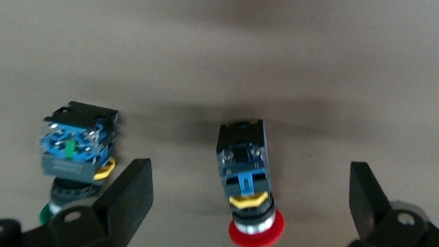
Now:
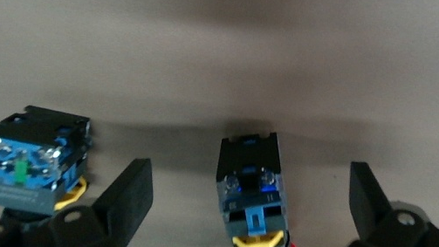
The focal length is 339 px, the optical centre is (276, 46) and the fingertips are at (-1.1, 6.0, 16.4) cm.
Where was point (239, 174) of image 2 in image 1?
[233, 148]
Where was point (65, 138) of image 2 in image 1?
[101, 124]
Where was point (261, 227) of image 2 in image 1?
[250, 189]
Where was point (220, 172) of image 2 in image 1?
[219, 147]
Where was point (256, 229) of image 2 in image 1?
[246, 190]
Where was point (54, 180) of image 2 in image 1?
[94, 155]
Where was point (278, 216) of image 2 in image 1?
[263, 180]
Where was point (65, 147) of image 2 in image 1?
[101, 131]
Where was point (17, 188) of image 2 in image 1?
[66, 161]
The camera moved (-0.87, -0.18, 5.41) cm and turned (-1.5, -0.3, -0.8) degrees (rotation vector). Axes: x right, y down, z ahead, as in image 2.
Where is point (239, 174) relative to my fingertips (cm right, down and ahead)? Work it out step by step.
Match in image 1: (233, 148)
Lens distortion: small
Without the rotation = (233, 148) rotated by (1.5, 0.3, 0.8) degrees = (234, 138)
Parallax in y = 138 - 174 = -36 px
Pixels from centre = 138 - 46 = 92 px
Depth = (focal length · move down - pixels from centre · move ahead) / parallax = (339 · (-0.18) - 92 · 5.41) / (-36) = (-61.02 - 497.72) / (-36) = -558.74 / (-36) = 15.5 cm
Right of the camera = (x - centre x) · depth / focal length = (239 - 276) · 15.5 / 339 = -1.7 cm
Down from the camera = (y - centre y) · depth / focal length = (174 - 46) · 15.5 / 339 = 5.9 cm
Offset = (right, down, depth) - fingertips = (-1.7, 5.9, 15.5) - (-1.1, 6.0, 16.4) = (-0.6, -0.1, -0.9) cm
Between the fingers? yes
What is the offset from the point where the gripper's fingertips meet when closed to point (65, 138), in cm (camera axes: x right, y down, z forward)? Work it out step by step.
Match in image 1: (101, 124)
Lens distortion: small
Without the rotation = (101, 124) rotated by (1.5, 0.3, 0.8) degrees = (103, 112)
Parallax in x = 103 - 65 = 38 px
Pixels from centre = 103 - 276 = -173 px
Depth = (focal length · move right - pixels from centre · move ahead) / parallax = (339 · (-0.87) - (-173) · 5.41) / 38 = (-294.93 - (-935.93)) / 38 = 641 / 38 = 16.9 cm
Right of the camera ≈ -10.7 cm
Down from the camera ≈ 4.6 cm
Offset = (right, down, depth) - fingertips = (-10.7, 4.6, 16.9) - (-1.1, 6.0, 16.4) = (-9.6, -1.4, 0.5) cm
Between the fingers? no
